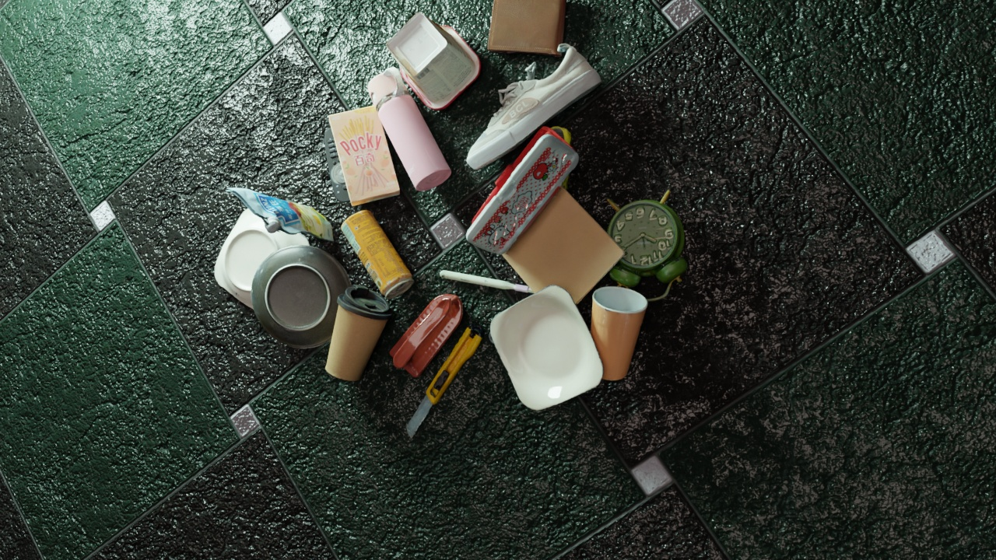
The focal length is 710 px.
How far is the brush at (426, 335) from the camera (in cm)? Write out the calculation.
Edge pixels: (456, 295), (400, 368)
Physical span across the view ≈ 14.8 cm
Span in pixels = √((456 - 400)² + (368 - 295)²) = 92 px
Depth = focal length · physical span / span in pixels = 710 · 14.8 / 92 = 114.2 cm
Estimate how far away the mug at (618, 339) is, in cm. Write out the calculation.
Edge pixels: (629, 288), (603, 379)
Physical span across the view ≈ 13.9 cm
Span in pixels = √((629 - 603)² + (379 - 288)²) = 95 px
Depth = focal length · physical span / span in pixels = 710 · 13.9 / 95 = 103.9 cm
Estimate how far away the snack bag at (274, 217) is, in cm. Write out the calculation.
Edge pixels: (226, 190), (327, 219)
Physical span across the view ≈ 16.9 cm
Span in pixels = √((327 - 226)² + (219 - 190)²) = 105 px
Depth = focal length · physical span / span in pixels = 710 · 16.9 / 105 = 114.3 cm
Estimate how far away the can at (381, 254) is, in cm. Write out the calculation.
Edge pixels: (350, 215), (402, 294)
Physical span across the view ≈ 15.6 cm
Span in pixels = √((402 - 350)² + (294 - 215)²) = 95 px
Depth = focal length · physical span / span in pixels = 710 · 15.6 / 95 = 116.6 cm
